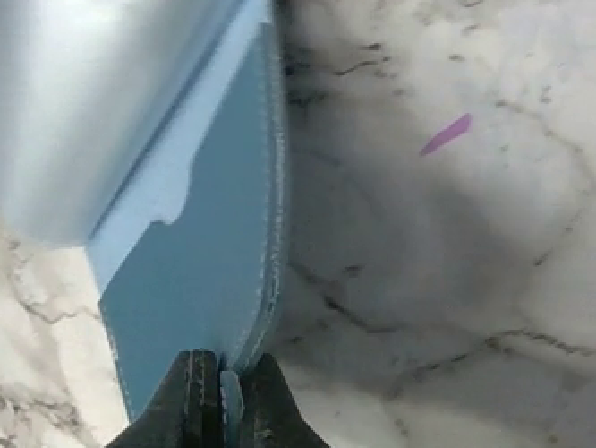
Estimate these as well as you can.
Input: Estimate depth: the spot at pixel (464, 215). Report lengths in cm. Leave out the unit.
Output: 14.3
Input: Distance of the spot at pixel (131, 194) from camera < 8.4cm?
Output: nope
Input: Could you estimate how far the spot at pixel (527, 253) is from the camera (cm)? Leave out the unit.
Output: 13.6
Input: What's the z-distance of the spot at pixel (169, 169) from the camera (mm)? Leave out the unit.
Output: 182
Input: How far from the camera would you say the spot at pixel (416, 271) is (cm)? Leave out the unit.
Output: 15.2
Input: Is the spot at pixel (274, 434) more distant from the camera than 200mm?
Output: nope
